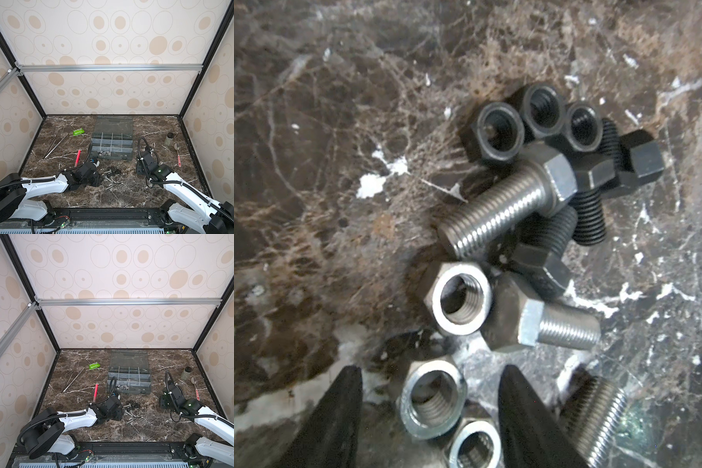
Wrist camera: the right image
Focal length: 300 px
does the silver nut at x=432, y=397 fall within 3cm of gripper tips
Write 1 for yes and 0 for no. 1
